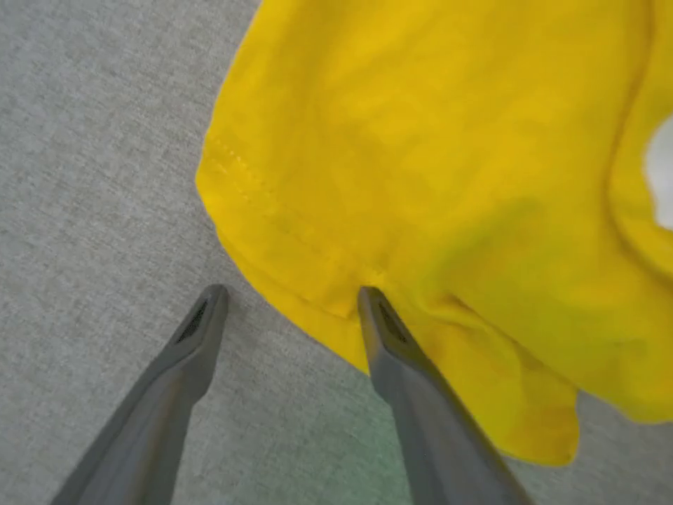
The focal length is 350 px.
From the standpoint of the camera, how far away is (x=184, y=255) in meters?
0.097

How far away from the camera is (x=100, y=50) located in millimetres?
93

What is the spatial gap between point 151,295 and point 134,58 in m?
0.071

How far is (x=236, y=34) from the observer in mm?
98

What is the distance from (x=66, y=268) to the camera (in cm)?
9.3

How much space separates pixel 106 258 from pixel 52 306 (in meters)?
0.021

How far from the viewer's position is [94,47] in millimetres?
93

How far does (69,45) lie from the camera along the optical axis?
0.092m

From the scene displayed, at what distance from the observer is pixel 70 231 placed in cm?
9.3

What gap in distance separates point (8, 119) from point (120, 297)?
0.211ft

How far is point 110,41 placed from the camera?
94 millimetres

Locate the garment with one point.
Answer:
(441,174)

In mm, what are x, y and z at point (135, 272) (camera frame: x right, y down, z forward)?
(-59, 6, 95)

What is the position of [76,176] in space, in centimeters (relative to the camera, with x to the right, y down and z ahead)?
(-7.7, -2.3, 9.3)

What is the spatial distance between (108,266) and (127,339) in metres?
0.022
